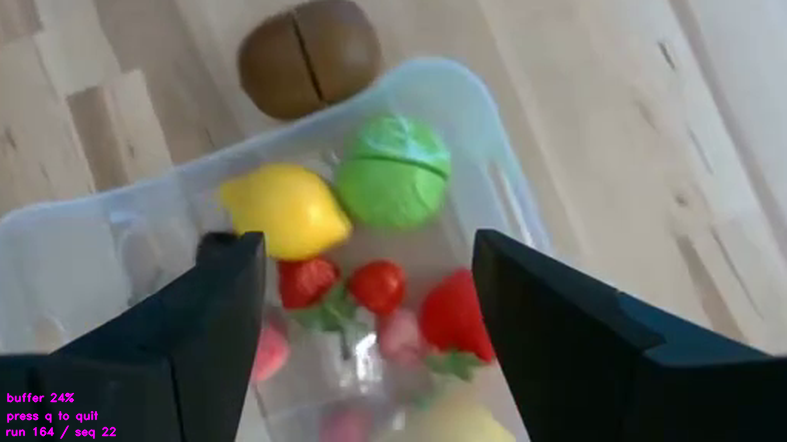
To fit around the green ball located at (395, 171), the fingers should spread 5 cm.
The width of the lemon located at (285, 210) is 4 cm.
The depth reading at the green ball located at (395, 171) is 21 cm.
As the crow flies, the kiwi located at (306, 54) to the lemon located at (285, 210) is 7 cm.
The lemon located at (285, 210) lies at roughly 22 cm from the camera.
